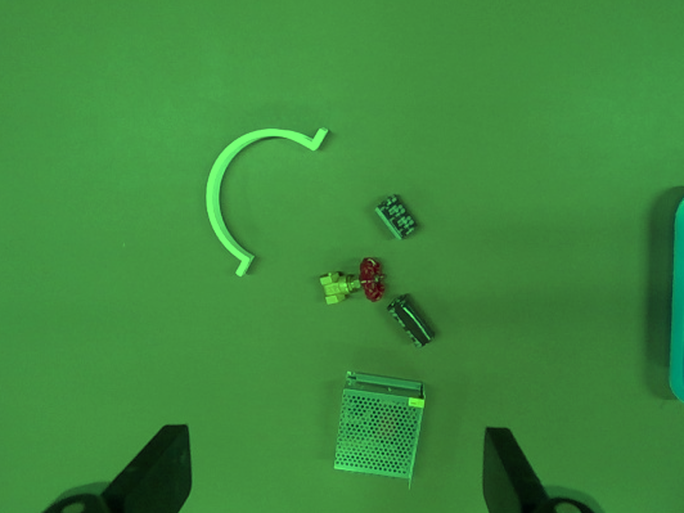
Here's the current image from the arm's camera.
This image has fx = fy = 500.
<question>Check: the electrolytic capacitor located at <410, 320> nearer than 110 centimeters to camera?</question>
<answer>yes</answer>
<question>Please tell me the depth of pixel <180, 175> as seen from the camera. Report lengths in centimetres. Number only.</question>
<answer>61.2</answer>
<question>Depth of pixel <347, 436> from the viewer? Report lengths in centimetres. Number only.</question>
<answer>61.7</answer>
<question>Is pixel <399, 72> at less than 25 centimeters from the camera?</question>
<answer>no</answer>
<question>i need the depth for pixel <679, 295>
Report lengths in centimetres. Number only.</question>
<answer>54.3</answer>
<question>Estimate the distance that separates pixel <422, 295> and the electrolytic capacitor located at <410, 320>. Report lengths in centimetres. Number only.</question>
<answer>4.0</answer>
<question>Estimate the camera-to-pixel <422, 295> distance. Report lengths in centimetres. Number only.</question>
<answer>60.9</answer>
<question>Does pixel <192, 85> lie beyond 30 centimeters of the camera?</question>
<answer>yes</answer>
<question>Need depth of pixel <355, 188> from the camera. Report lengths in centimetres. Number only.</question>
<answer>59.4</answer>
